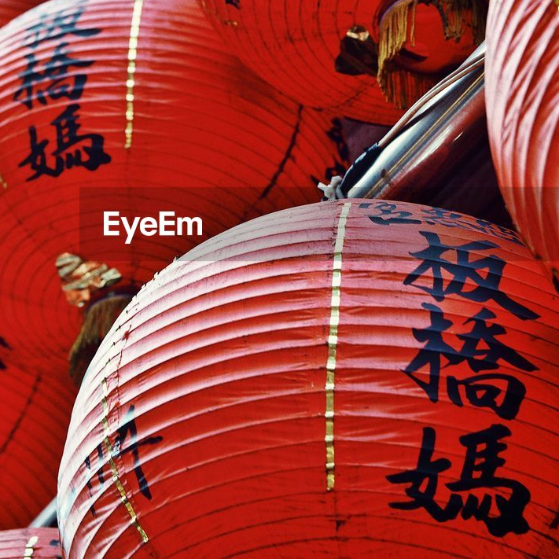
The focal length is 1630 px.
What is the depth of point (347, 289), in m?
0.959
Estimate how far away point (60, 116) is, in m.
1.232
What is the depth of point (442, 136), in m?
1.106
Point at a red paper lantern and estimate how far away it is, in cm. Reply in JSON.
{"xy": [369, 406], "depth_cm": 92.4}
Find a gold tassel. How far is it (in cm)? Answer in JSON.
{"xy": [94, 332], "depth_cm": 127.0}
